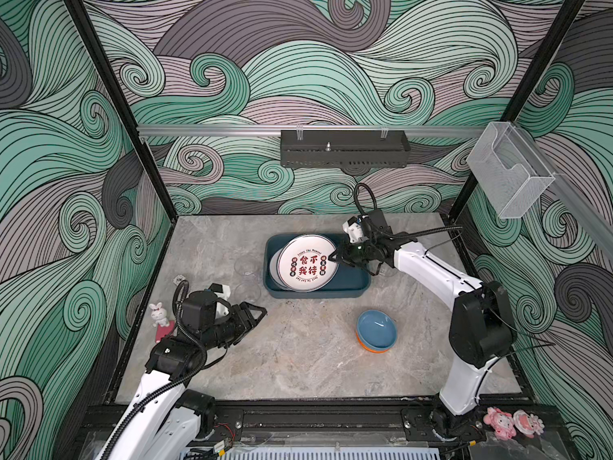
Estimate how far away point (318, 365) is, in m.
0.854
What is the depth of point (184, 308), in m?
0.566
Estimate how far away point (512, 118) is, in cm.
93.6
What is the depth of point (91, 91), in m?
0.806
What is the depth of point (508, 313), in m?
0.502
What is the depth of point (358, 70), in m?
0.864
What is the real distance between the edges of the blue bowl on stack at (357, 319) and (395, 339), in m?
0.120
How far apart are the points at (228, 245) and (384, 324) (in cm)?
64.1
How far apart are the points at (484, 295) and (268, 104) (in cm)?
80.5
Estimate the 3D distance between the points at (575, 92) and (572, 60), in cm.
8.6
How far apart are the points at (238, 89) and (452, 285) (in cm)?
80.5
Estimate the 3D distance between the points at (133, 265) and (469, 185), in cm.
127.3
